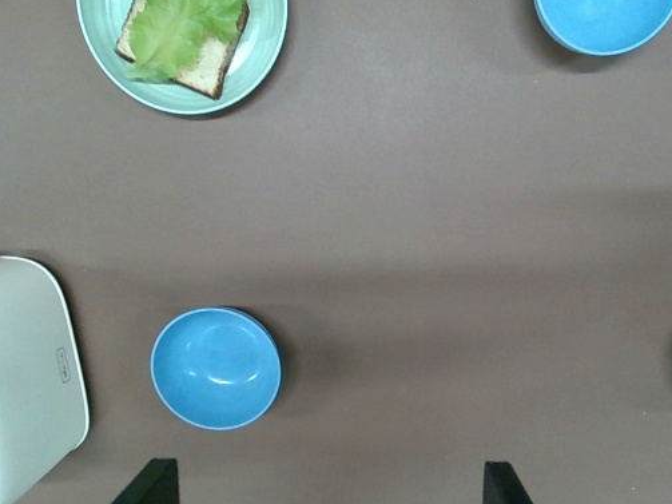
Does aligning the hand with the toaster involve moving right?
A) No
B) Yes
A
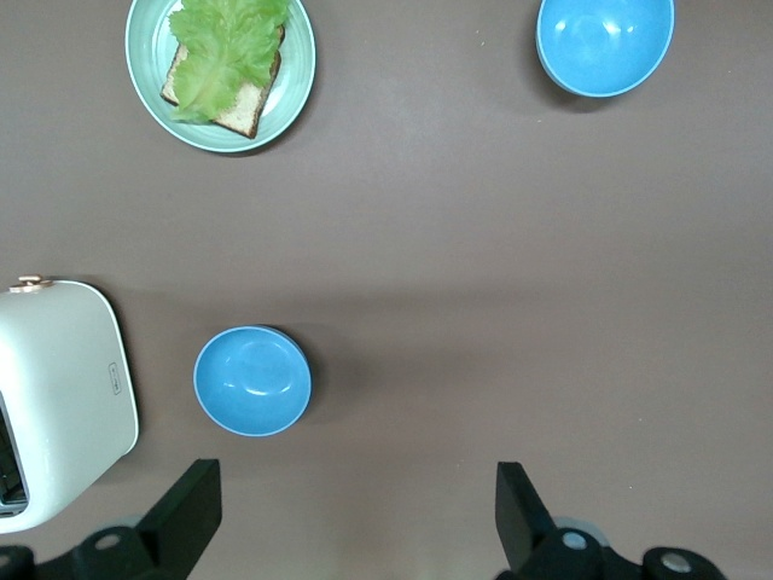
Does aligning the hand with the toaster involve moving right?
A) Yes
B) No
B
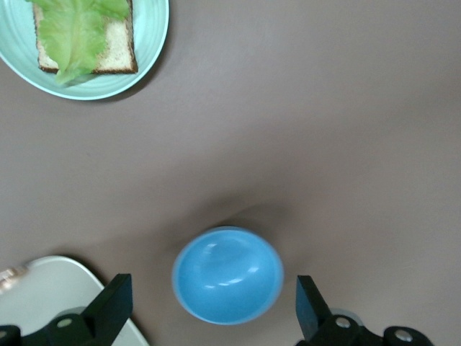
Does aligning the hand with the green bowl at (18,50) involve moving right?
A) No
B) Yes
A
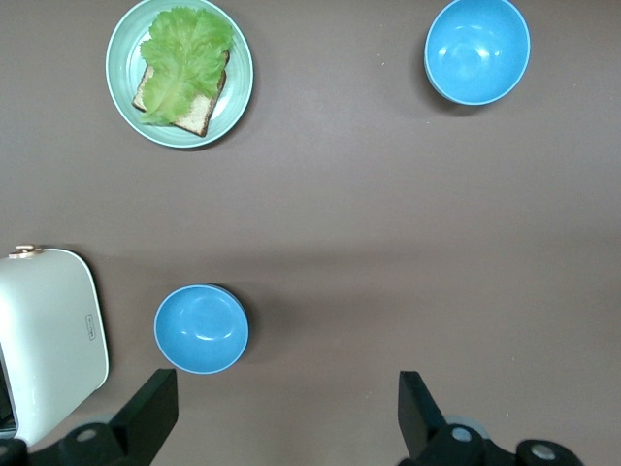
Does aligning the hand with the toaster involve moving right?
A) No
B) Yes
A
